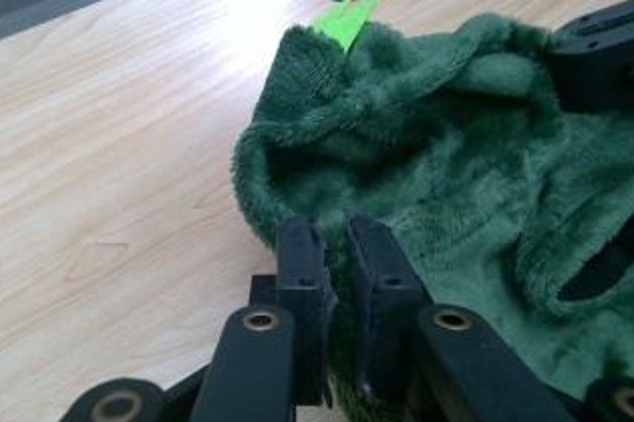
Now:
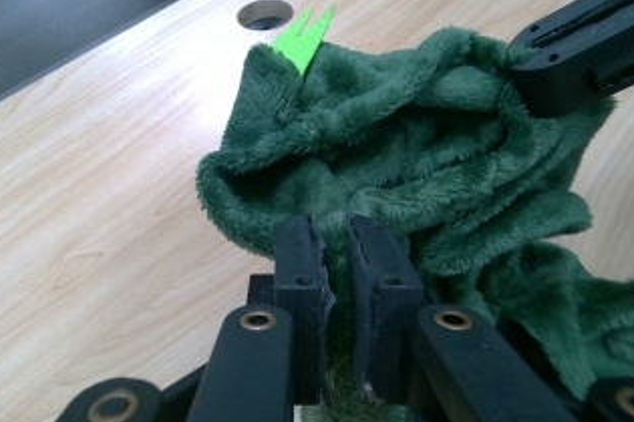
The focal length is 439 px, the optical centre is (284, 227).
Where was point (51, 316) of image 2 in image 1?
[58, 316]
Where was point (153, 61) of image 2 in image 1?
[207, 15]
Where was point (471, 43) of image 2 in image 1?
moved
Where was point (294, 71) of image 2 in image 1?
moved
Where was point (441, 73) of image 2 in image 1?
moved
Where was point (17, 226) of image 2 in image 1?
[26, 192]
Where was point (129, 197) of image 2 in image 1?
[165, 180]
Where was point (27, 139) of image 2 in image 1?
[48, 85]
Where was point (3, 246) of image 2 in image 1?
[7, 215]
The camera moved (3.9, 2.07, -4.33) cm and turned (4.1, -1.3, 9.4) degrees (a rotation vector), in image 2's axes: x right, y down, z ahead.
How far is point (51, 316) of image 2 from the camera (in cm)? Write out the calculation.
In image 1: (58, 316)
Lens distortion: small
Corrected for the turn = (58, 316) rotated by (-4.1, 1.3, -9.4) degrees = (86, 383)
Parallax in y = 383 − 316 = 67 px
Pixels from centre = 383 − 227 = 156 px
Depth = (focal length × move down − pixels from centre × move ahead) / parallax = (439 × 2.07 − 156 × (-4.33)) / 67 = (908.73 − (-675.48)) / 67 = 1584.21 / 67 = 23.6 cm
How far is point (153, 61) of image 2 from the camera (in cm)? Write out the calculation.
In image 1: (207, 15)
Lens distortion: small
Corrected for the turn = (207, 15) rotated by (-4.1, 1.3, -9.4) degrees = (189, 67)
Parallax in x = 189 − 153 = 36 px
Pixels from centre = 189 − 284 = -95 px
Depth = (focal length × move right − pixels from centre × move ahead) / parallax = (439 × 3.9 − (-95) × (-4.33)) / 36 = (1712.1 − 411.35) / 36 = 1300.75 / 36 = 36.1 cm
